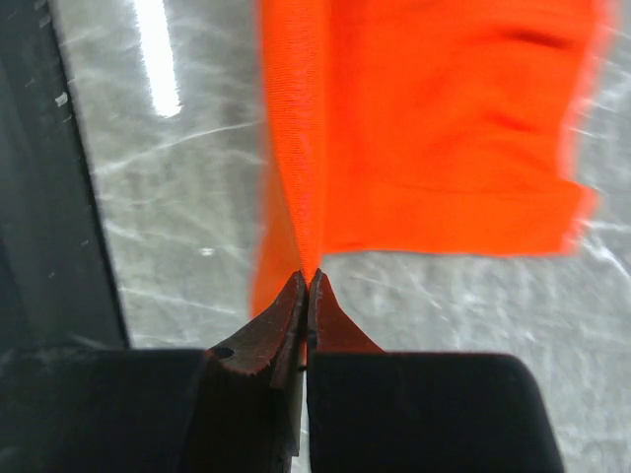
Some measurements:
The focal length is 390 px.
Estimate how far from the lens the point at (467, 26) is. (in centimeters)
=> Roughly 29.8 cm from the viewpoint.
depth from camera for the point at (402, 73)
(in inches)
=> Somewhere near 11.7 in.
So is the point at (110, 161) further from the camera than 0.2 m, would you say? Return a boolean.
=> True
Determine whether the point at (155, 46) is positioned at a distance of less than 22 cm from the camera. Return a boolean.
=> False
